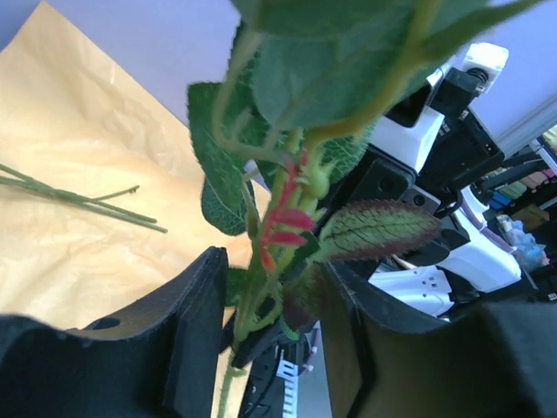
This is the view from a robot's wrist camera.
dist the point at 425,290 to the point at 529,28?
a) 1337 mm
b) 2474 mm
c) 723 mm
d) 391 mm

d) 391 mm

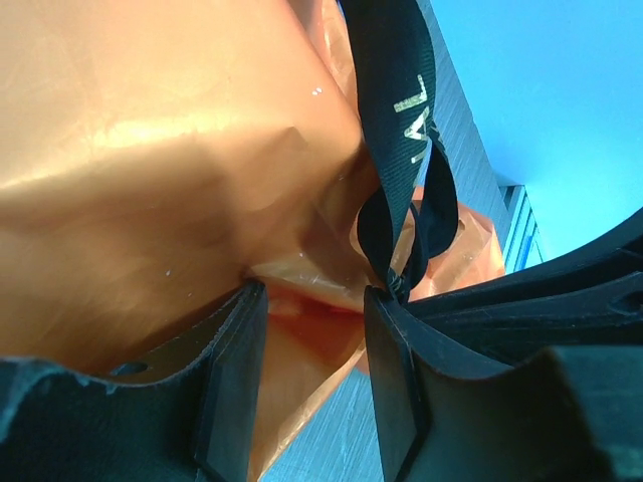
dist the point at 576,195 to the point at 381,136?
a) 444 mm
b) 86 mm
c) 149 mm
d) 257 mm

a) 444 mm

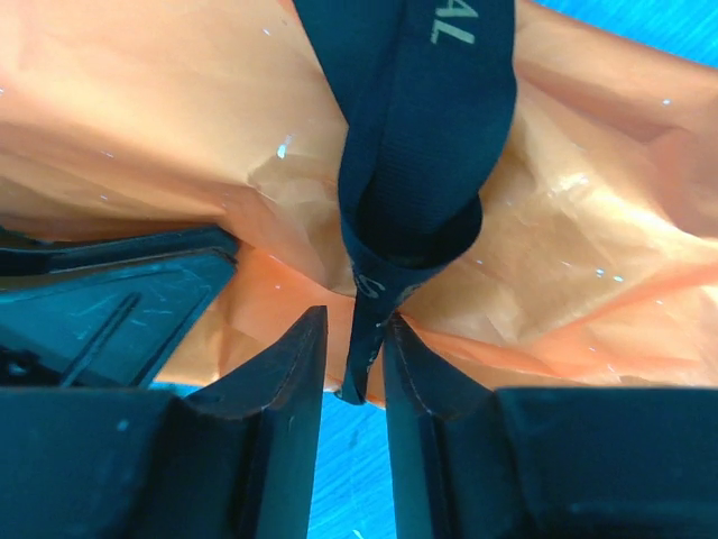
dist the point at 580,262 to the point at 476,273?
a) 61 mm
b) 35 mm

b) 35 mm

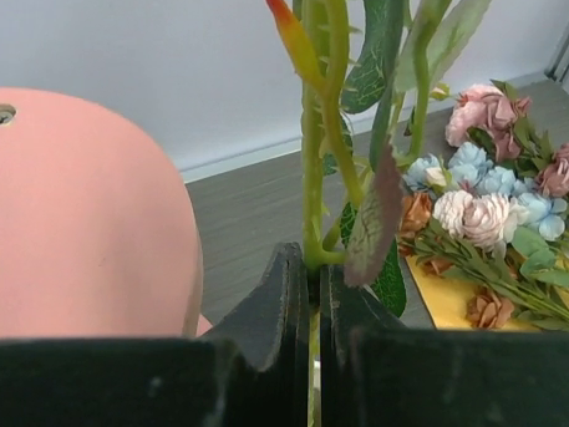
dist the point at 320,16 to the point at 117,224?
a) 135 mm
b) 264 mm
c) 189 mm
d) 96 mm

d) 96 mm

